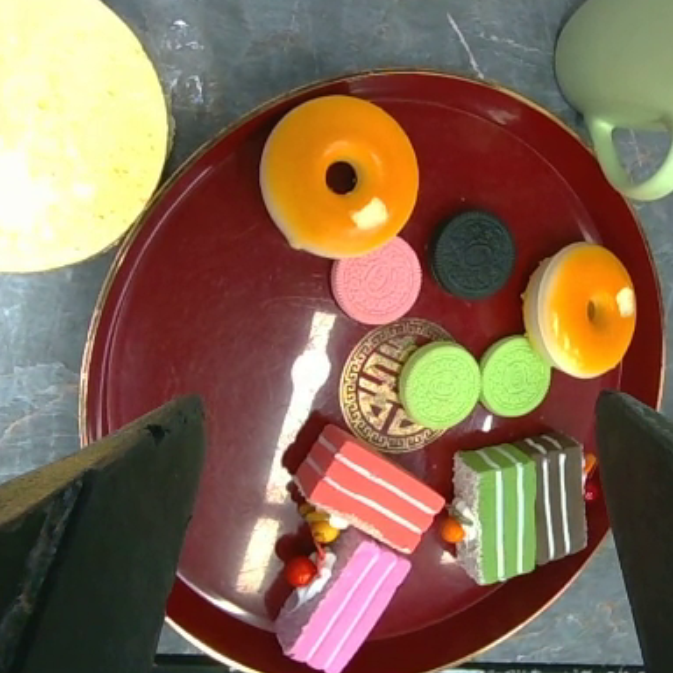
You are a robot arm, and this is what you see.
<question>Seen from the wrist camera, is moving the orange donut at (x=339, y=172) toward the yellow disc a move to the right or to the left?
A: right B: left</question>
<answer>B: left</answer>
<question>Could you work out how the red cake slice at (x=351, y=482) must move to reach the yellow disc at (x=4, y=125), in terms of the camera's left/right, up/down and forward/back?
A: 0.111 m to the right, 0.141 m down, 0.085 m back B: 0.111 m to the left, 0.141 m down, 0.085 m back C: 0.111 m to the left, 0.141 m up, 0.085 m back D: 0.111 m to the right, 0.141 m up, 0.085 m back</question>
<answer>C: 0.111 m to the left, 0.141 m up, 0.085 m back</answer>
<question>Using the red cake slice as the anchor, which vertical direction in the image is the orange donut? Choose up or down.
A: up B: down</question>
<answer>A: up</answer>
